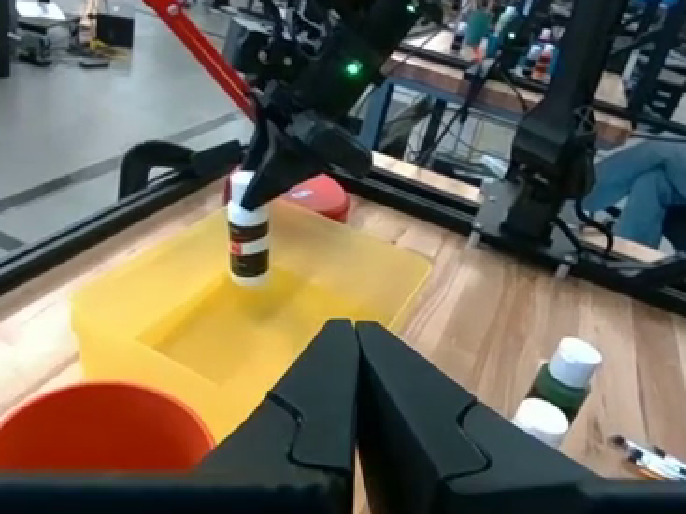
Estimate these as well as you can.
If you cropped inward from the right edge of this photo, which would be cut off first, the bottle located at column 563, row 378 or the red cup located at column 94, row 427?
the bottle

To keep a napkin apart from the yellow tray located at column 185, row 333, which side of the photo, left or right, should it be placed on?
right

If both were identical tools, which would look smaller to this wrist camera, the red cup or the bottle located at column 563, row 378?
the bottle

If the image were spun a whole turn in its own plane, would the bottle located at column 563, row 378 lie to the left or right of the red cup?
right

Suppose a camera move to centre the yellow tray located at column 185, row 333 is too large. Which side of centre will the yellow tray located at column 185, row 333 end up on, left or right?
right

If the bottle located at column 563, row 378 were moved to exactly where the red cup is, would it look smaller in the photo?
no

